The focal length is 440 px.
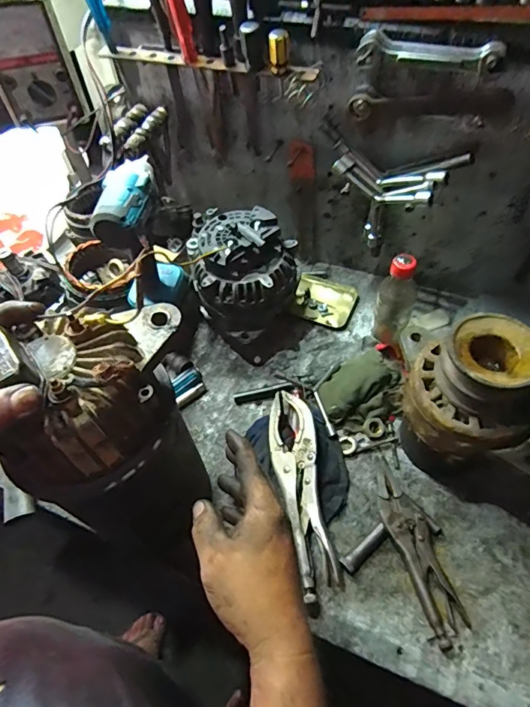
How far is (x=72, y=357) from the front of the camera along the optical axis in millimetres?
338

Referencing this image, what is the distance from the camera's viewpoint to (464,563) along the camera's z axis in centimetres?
53.7

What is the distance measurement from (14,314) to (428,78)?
0.53 meters

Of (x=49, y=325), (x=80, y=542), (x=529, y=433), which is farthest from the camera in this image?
(x=80, y=542)

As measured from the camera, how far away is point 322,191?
71.4 cm

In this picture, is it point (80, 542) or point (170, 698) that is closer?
point (170, 698)

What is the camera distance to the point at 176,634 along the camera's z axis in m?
1.32

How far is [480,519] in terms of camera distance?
565mm

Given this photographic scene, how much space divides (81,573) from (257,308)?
3.863 feet

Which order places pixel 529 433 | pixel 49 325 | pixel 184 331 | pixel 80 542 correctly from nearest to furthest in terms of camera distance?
pixel 49 325 < pixel 529 433 < pixel 184 331 < pixel 80 542

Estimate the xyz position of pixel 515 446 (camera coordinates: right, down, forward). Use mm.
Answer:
(265, 98, 466)

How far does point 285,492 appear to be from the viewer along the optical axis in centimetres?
57.2

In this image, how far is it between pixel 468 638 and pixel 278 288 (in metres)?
0.49

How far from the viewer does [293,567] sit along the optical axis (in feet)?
1.12

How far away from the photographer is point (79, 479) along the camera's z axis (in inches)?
14.17

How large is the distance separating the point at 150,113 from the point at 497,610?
32.88 inches

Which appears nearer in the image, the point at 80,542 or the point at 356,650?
the point at 356,650

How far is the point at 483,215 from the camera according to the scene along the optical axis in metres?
0.65

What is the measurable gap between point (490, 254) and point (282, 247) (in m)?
0.33

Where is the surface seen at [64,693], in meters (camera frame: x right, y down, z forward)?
(-0.132, 0.223, 0.288)

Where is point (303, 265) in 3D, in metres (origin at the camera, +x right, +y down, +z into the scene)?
(0.073, -0.168, 0.836)

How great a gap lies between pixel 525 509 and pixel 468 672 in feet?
0.67
